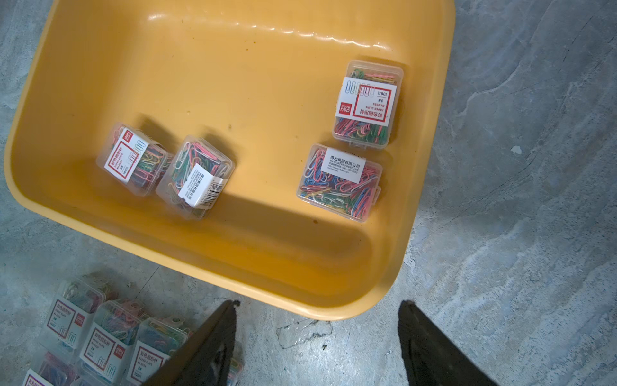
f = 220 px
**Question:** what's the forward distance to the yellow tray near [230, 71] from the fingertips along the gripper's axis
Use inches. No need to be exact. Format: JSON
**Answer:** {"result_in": 8}

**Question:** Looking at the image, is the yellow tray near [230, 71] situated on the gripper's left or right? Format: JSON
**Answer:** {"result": "left"}

